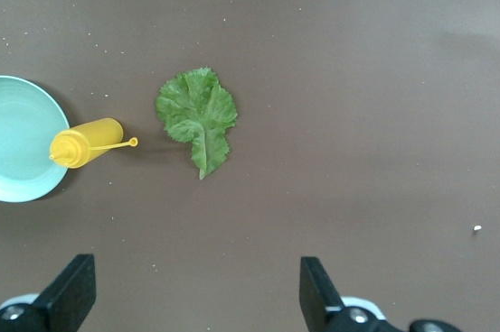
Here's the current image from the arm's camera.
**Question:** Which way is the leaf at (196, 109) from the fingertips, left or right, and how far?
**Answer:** left: 2.7 cm

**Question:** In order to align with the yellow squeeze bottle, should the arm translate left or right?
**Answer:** left

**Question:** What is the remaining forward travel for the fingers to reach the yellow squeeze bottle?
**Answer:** 25.0 cm

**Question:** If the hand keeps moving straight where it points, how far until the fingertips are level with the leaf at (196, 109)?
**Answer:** 38.3 cm

